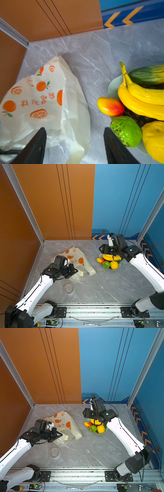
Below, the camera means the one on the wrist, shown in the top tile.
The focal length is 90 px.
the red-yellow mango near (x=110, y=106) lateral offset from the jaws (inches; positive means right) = 3.9
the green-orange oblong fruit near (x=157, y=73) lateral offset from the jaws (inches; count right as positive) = 8.3
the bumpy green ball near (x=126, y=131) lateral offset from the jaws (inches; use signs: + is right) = 4.7
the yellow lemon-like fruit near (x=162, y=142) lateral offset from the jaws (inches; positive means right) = 6.9
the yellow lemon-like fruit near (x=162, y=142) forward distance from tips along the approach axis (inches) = 2.2
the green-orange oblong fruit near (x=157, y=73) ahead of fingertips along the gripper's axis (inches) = 6.5
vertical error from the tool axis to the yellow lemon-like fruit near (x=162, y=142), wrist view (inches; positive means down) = 4.0
